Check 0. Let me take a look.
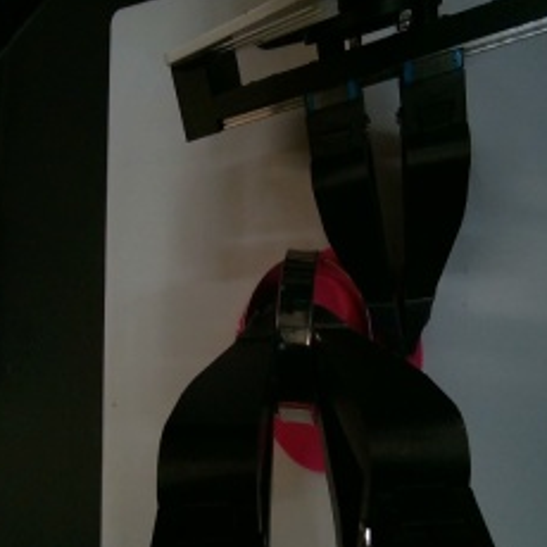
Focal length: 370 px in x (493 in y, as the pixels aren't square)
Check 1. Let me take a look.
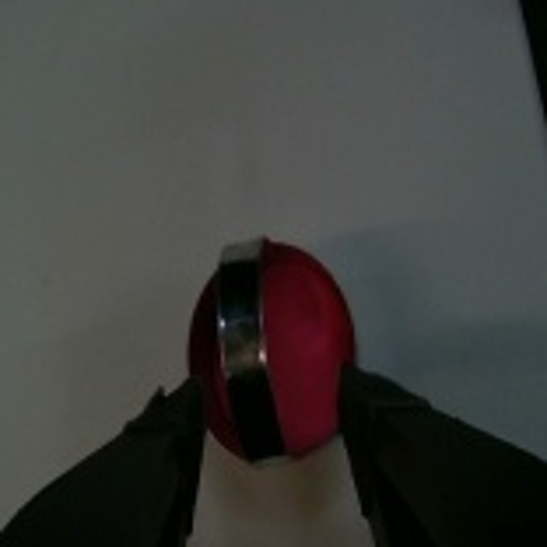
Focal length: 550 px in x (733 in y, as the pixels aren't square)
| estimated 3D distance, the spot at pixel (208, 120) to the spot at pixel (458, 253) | 103 millimetres |
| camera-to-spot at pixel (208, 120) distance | 224 millimetres |
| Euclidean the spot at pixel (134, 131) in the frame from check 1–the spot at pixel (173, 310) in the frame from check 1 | 59 millimetres |
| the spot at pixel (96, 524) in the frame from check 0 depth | 200 millimetres |
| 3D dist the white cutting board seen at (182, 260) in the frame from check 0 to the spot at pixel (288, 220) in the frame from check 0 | 64 millimetres |
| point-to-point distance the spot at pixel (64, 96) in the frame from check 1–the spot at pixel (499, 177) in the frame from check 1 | 176 millimetres |
